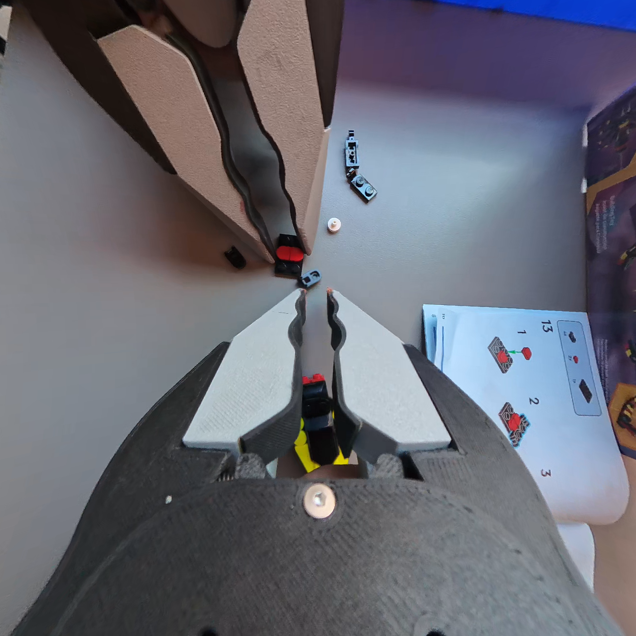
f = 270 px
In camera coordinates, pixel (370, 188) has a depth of 0.16 metres.
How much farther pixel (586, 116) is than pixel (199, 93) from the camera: 0.08 metres.
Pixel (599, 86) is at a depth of 0.17 metres.
